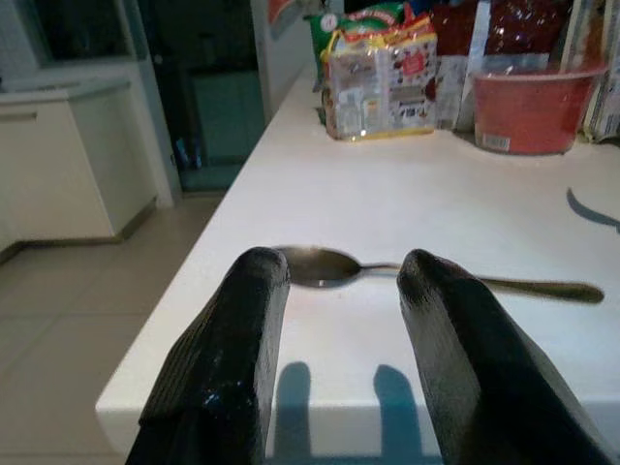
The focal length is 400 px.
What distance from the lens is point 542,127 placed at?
0.41 metres

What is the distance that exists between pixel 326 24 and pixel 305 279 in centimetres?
46.4

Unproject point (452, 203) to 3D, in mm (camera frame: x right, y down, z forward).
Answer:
(117, -24, 332)

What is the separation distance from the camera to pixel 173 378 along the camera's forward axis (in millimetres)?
63

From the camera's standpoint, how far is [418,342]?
93 mm

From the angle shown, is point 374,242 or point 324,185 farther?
point 324,185

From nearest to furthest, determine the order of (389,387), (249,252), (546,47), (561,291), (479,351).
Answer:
(479,351)
(249,252)
(389,387)
(561,291)
(546,47)

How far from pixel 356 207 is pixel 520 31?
0.33 meters

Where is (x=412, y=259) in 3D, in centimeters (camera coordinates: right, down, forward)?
(2.5, 0.7, 10.0)

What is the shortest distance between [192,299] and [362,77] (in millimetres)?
379

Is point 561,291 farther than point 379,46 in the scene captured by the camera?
No

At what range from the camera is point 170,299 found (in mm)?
238

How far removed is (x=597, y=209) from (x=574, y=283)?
0.390 feet

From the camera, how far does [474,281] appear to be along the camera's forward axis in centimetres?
8.0

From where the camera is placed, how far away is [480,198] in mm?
341

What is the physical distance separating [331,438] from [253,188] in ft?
0.90

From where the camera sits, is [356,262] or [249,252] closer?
[249,252]

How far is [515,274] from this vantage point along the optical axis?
0.764 feet

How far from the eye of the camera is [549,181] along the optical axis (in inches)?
14.25

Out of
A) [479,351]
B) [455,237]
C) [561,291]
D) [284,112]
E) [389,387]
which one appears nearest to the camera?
[479,351]

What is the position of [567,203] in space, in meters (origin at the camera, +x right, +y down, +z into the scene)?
(0.204, -0.023, 0.318)

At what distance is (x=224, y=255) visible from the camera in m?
0.28

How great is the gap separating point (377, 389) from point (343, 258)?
100 mm
